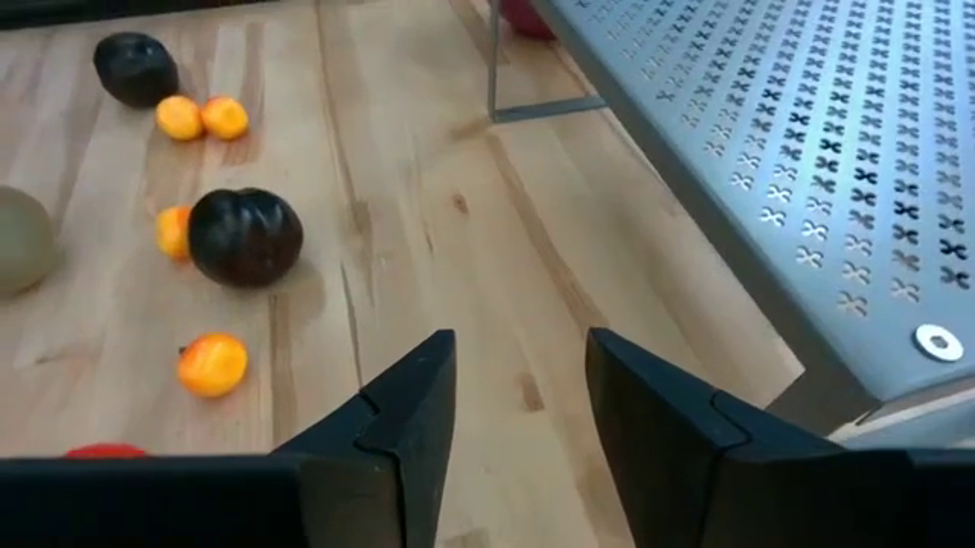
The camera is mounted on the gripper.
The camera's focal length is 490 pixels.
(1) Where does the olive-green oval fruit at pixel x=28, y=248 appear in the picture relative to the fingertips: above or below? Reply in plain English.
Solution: The olive-green oval fruit at pixel x=28, y=248 appears above the fingertips in the picture.
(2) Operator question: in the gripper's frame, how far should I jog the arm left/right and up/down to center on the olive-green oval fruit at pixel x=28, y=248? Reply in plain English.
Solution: Aligning the claw with the olive-green oval fruit at pixel x=28, y=248 in gripper coordinates takes 271 millimetres left and 29 millimetres down.
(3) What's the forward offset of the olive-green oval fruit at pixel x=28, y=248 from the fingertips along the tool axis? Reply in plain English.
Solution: The remaining forward travel before the fingers are even with the olive-green oval fruit at pixel x=28, y=248 is 169 millimetres.
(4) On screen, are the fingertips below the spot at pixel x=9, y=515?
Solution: No.
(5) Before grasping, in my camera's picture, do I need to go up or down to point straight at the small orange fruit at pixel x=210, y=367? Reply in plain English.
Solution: For pointing at the small orange fruit at pixel x=210, y=367, the required shift in the wrist image is down.
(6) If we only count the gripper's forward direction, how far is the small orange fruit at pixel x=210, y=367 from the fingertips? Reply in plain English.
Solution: Along where the gripper points, the separation between its tips and the small orange fruit at pixel x=210, y=367 is 111 millimetres.
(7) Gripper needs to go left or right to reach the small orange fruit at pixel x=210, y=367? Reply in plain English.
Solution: Aligning the TCP with the small orange fruit at pixel x=210, y=367 requires a shift to the left.
